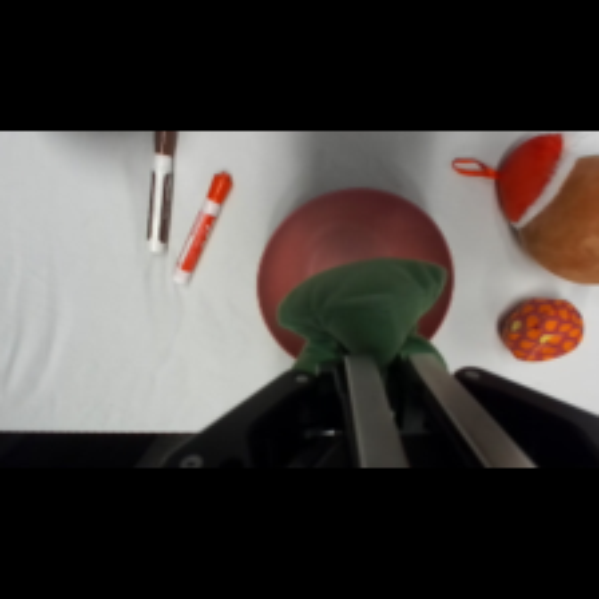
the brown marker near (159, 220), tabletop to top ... 1.6 centimeters
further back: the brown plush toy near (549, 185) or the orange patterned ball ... the orange patterned ball
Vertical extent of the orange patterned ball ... 4.3 centimeters
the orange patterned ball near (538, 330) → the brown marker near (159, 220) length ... 39.0 centimeters
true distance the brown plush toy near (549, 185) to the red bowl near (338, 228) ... 17.8 centimeters
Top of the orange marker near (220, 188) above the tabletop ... 1.6 centimeters
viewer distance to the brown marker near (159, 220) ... 32.2 centimeters
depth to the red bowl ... 32.0 centimeters
